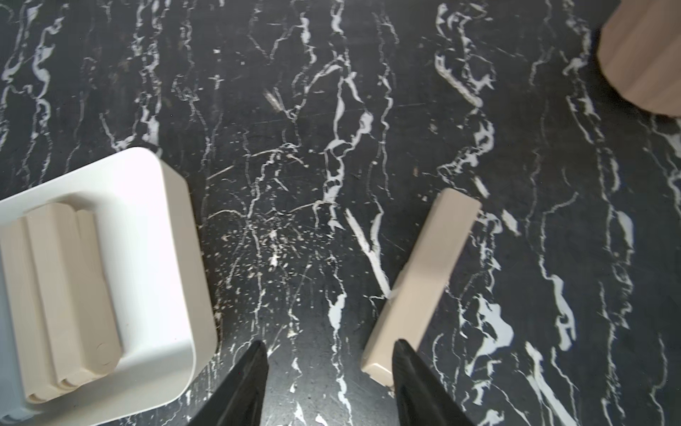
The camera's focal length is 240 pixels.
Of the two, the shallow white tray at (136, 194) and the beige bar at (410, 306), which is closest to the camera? The beige bar
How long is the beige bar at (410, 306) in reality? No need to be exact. 14 cm
